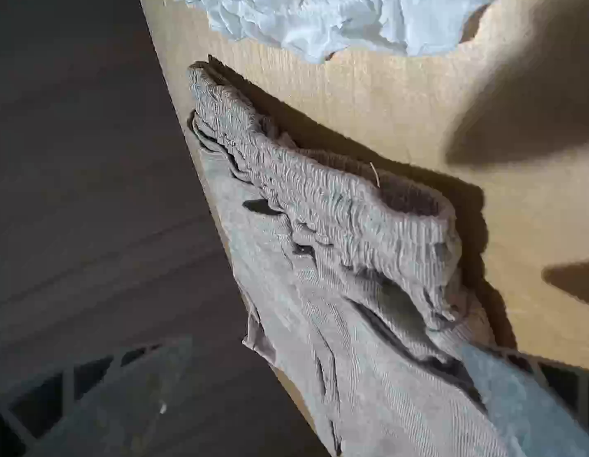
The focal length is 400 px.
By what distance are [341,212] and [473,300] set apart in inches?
2.70

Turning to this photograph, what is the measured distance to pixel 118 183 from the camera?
1.088 meters

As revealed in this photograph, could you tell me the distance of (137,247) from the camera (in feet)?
3.940

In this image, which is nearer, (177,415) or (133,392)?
(133,392)

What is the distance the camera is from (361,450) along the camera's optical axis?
1.091 feet

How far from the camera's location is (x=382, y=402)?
0.815ft

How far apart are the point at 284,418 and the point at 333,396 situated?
1.887 metres

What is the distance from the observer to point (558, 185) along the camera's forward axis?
10.6 cm

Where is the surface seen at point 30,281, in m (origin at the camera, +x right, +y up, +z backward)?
(-0.740, -0.146, -1.084)

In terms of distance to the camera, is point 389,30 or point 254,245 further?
point 254,245

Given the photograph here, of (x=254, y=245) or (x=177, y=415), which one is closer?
(x=254, y=245)

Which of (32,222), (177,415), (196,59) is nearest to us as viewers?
(196,59)

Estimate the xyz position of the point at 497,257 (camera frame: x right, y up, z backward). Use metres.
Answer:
(0.074, -0.011, -0.141)

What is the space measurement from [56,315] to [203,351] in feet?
1.808

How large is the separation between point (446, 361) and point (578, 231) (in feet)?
0.278

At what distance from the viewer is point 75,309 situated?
46.87 inches

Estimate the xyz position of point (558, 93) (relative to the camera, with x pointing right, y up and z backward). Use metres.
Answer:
(0.069, 0.036, -0.095)

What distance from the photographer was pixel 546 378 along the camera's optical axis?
0.255 ft

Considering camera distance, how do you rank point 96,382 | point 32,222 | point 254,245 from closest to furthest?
point 96,382 → point 254,245 → point 32,222

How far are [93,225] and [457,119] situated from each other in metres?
1.152

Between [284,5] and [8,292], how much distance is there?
1.220 metres

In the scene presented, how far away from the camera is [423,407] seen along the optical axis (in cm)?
18.6

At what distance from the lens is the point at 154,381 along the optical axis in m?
0.092
